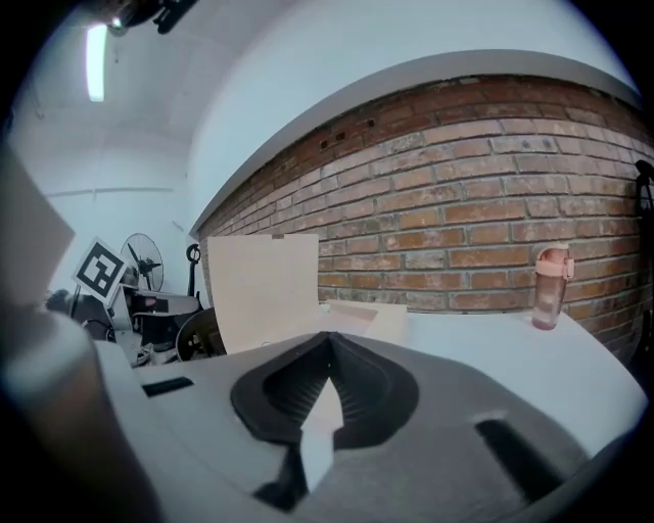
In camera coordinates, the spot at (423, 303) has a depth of 39.7 cm.
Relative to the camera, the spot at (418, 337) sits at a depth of 32.3 cm.
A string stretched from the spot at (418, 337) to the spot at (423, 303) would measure 11.1 cm.
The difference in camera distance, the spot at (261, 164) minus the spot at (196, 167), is -60.4 cm.
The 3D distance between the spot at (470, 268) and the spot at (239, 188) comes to 126.3 cm.
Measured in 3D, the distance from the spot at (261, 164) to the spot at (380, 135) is 58.1 cm.
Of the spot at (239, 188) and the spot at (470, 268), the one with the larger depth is the spot at (239, 188).
